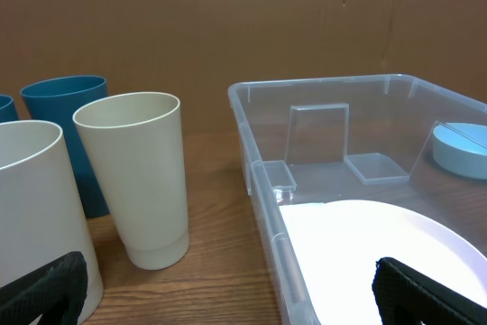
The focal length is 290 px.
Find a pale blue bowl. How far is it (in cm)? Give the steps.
Location: (461, 156)
Edge pixels: (473, 178), (479, 124)
Size in pixels = √((479 − 473)² + (178 − 124)²) = 54 px
Actual size ≈ 6.5 cm
Depth = focal length × actual size / size in pixels = 290 × 6.5 / 54 = 34.9 cm
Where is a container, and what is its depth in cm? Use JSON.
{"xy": [336, 138], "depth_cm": 47.0}
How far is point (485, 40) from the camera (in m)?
0.59
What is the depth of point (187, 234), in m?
0.32
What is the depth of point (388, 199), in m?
0.40
